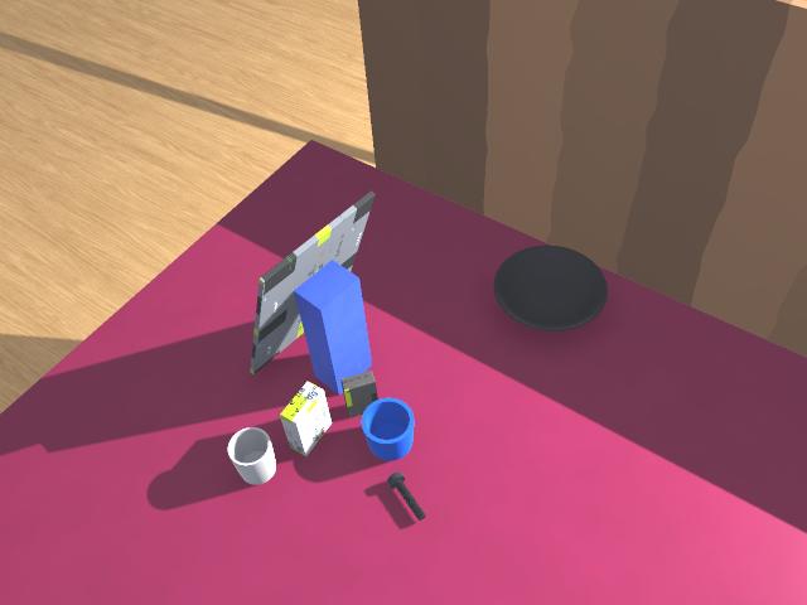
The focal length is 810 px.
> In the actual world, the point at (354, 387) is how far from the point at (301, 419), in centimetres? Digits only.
7.1
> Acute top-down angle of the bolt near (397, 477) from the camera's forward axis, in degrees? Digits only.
28
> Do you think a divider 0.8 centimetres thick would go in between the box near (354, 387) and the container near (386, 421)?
yes
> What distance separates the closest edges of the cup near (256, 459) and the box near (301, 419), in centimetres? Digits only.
1.9
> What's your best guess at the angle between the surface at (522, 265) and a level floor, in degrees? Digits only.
42
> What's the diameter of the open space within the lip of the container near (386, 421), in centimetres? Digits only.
4.9
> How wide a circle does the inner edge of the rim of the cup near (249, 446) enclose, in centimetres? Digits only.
4.1
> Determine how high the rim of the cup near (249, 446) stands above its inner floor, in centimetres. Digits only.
4.4
